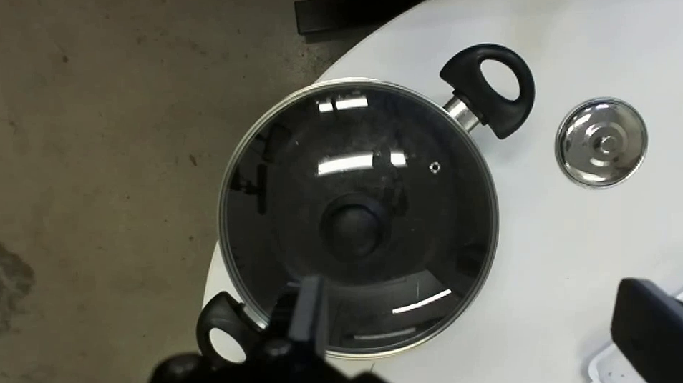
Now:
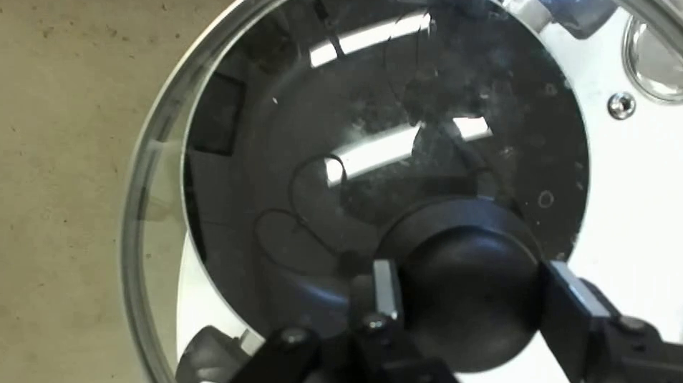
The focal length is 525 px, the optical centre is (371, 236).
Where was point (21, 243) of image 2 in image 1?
[89, 210]
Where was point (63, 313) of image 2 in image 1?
[113, 274]
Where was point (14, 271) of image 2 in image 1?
[80, 232]
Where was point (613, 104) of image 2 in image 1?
[545, 181]
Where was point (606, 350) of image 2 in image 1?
on the gripper
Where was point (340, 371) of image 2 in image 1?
on the gripper
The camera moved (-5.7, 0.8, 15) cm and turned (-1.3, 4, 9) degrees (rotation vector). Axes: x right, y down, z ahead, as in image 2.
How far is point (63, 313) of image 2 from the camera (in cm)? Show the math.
Match in image 1: (113, 274)
Lens distortion: small
Corrected for the turn = (113, 274) rotated by (1.3, -4, -9) degrees = (75, 307)
Parallax in x = 75 − 63 = 12 px
Pixels from centre = 75 − 371 = -296 px
Depth = (focal length × move right − pixels from centre × move ahead) / parallax = (525 × (-5.7) − (-296) × 15) / 12 = (-2992.5 − (-4440)) / 12 = 1447.5 / 12 = 120.6 cm
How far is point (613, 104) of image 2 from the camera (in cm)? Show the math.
Match in image 1: (545, 181)
Lens distortion: small
Corrected for the turn = (545, 181) rotated by (1.3, -4, -9) degrees = (494, 147)
Parallax in x = 494 − 613 = -119 px
Pixels from centre = 494 − 371 = 123 px
Depth = (focal length × move right − pixels from centre × move ahead) / parallax = (525 × (-5.7) − 123 × 15) / (-119) = (-2992.5 − 1845) / (-119) = -4837.5 / (-119) = 40.7 cm
